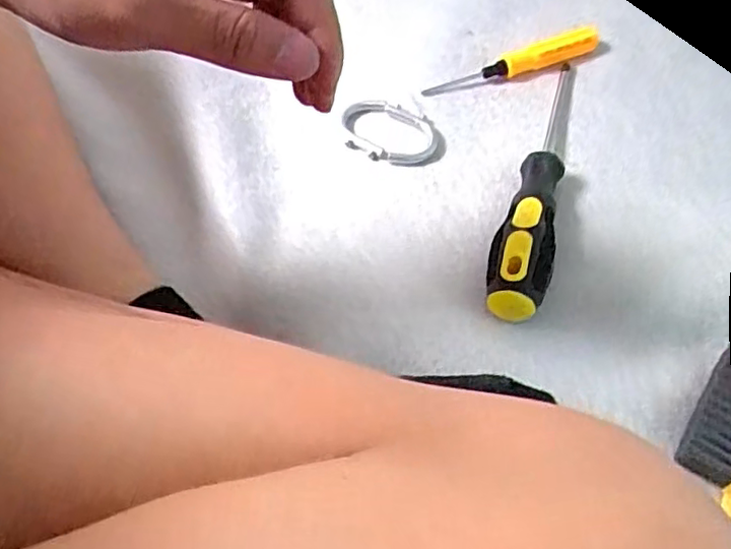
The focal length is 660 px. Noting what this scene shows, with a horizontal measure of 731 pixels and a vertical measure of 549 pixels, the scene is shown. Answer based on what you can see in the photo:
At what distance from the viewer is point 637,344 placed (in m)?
0.325

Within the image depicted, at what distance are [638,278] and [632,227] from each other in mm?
39

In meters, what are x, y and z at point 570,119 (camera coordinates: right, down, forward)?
(0.130, -0.099, 0.420)

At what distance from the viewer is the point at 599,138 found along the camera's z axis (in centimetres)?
41.3

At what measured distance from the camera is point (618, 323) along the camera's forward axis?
0.329 metres

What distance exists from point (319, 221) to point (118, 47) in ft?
0.563

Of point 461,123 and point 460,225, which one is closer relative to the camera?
point 460,225

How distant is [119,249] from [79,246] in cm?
2.1

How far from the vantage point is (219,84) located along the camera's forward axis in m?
0.406

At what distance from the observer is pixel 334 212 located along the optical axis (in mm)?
382

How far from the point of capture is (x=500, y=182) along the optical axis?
39.8cm

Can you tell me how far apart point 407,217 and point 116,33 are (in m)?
0.207

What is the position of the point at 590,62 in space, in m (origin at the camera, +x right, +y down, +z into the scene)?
(0.156, -0.147, 0.457)

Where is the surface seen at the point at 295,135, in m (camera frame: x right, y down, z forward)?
(-0.044, -0.088, 0.419)

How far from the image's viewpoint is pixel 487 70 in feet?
1.462

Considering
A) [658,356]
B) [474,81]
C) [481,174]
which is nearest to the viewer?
[658,356]

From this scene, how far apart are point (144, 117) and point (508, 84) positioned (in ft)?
0.778

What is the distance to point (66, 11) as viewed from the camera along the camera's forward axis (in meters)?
0.205

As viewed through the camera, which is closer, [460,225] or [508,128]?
[460,225]

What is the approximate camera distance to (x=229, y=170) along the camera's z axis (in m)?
0.379

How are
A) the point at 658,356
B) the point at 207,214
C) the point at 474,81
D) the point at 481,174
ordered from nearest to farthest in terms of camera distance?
the point at 658,356
the point at 207,214
the point at 481,174
the point at 474,81

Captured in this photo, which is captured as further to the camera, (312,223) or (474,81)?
(474,81)

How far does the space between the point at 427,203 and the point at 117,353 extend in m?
0.237
